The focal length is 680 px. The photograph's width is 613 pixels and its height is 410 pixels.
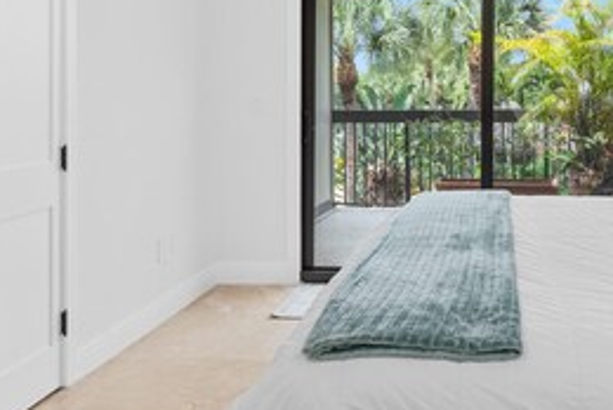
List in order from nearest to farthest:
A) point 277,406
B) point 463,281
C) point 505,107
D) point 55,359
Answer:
point 277,406 < point 463,281 < point 55,359 < point 505,107

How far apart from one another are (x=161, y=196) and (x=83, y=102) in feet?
2.76

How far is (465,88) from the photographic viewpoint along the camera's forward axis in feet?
13.8

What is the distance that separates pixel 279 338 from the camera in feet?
11.8

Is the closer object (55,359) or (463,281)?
(463,281)

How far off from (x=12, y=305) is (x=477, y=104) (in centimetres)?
266

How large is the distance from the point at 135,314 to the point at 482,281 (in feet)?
8.08

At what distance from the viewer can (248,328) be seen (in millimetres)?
3807

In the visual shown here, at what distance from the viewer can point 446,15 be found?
164 inches

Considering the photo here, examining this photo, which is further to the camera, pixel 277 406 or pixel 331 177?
pixel 331 177

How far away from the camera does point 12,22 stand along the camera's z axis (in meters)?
2.84

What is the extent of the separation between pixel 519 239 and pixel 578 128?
84.8 inches

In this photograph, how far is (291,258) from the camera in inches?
177

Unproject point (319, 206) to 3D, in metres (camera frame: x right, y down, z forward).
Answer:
(0.12, -0.01, 4.61)

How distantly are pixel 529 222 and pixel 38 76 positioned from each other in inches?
81.1

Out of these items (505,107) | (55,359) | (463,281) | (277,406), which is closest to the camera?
(277,406)

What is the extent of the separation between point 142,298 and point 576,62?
9.24 feet

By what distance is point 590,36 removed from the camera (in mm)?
3892

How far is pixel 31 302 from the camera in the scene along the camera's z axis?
312 centimetres

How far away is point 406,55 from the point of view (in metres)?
4.34

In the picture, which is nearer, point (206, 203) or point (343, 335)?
point (343, 335)

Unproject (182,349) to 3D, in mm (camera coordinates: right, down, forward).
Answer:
(-534, 657, 3598)

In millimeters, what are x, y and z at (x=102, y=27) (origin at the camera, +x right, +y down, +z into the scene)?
(-912, -849, 3356)
